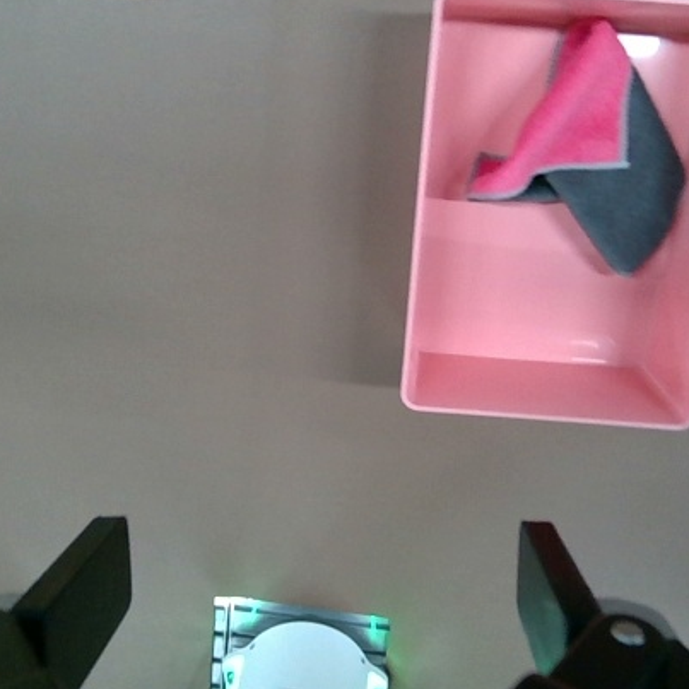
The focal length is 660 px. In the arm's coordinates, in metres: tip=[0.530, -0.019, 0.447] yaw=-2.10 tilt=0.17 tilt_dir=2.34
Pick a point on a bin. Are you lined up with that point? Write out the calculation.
Bin: pixel (542, 385)
Where the gripper would land: (381, 221)
Error right in the picture ≈ 0.142 m
Error up in the picture ≈ -0.138 m
Picture right, in the arm's axes = (cos(yaw), sin(yaw)) = (cos(-2.10), sin(-2.10)) = (-0.505, -0.863)
Picture up, in the arm's axes = (-sin(yaw), cos(yaw)) = (0.863, -0.505)
Move = error right · picture right + error up · picture up = 0.142 · (-0.505, -0.863) + (-0.138) · (0.863, -0.505) = (-0.191, -0.053) m
Goal = tip + move = (0.530, -0.019) + (-0.191, -0.053) = (0.339, -0.072) m
Length of the move = √((-0.191)² + (-0.053)²) = 0.198 m
Lined up (within 0.02 m)? 0.198 ≥ 0.02, so no
